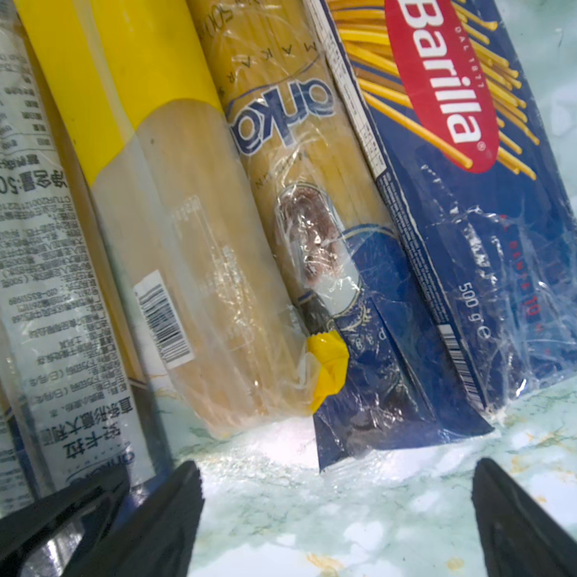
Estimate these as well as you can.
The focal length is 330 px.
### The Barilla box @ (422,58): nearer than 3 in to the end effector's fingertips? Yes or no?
no

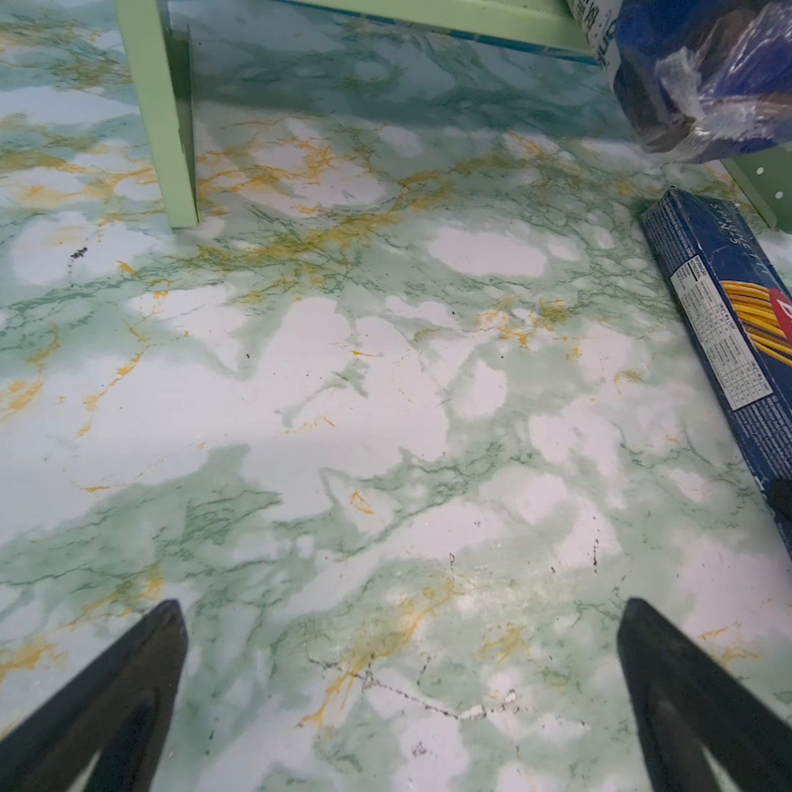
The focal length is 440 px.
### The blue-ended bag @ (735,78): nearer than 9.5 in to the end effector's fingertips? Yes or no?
yes

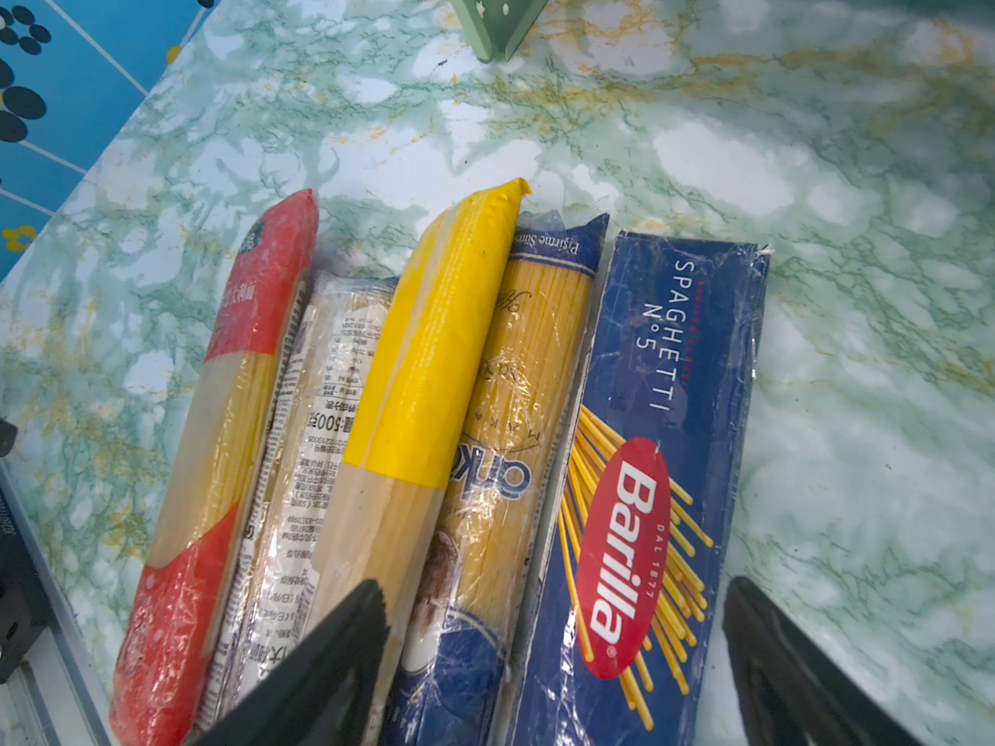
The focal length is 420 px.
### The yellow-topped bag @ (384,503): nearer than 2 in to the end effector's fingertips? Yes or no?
no

